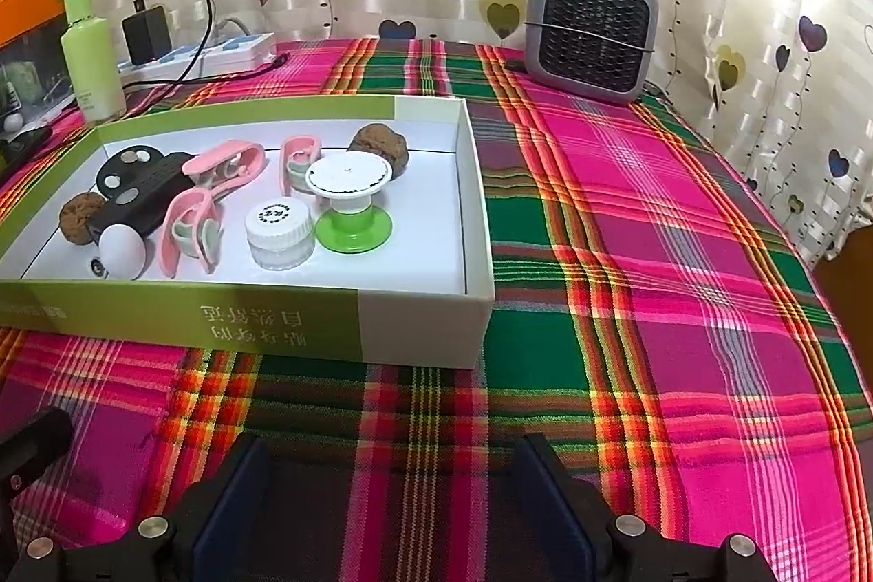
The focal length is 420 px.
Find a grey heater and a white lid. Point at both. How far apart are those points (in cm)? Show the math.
Grey heater: pixel (590, 15), depth: about 25.2 cm
White lid: pixel (277, 223), depth: about 15.7 cm
Offset in the image plane: about 31.3 cm
Depth offset = 25.2 - 15.7 = 9.5 cm
Distance = sqrt(offset in the image plane^2 + depth offset^2) = sqrt(31.3^2 + 9.5^2) = 32.7 cm
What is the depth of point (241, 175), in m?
0.206
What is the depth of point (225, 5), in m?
0.427
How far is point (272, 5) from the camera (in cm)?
40.8
